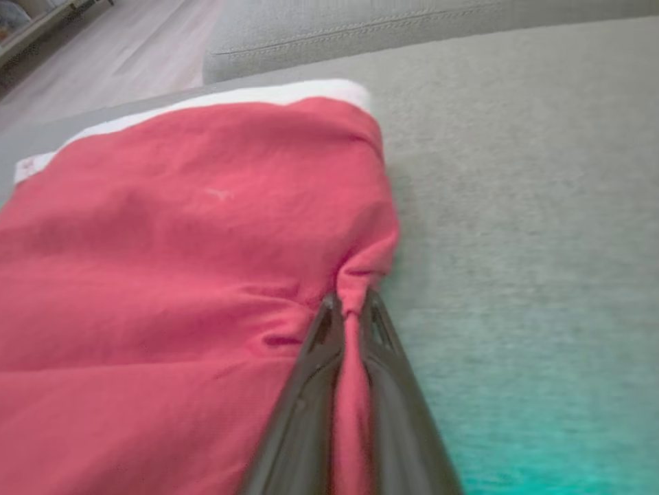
I want to know how far pixel (626, 160) is from the camera.
Answer: About 11.9 cm.
Work out how far pixel (224, 268) is from the camera's viewpoint.
Answer: About 9.9 cm from the camera.
Depth-wise, which is further back, pixel (167, 383) or pixel (485, 178)?
Answer: Pixel (485, 178) is farther.
Can you tell how far pixel (449, 403) is from the camera?
Answer: Close to 8.4 cm.
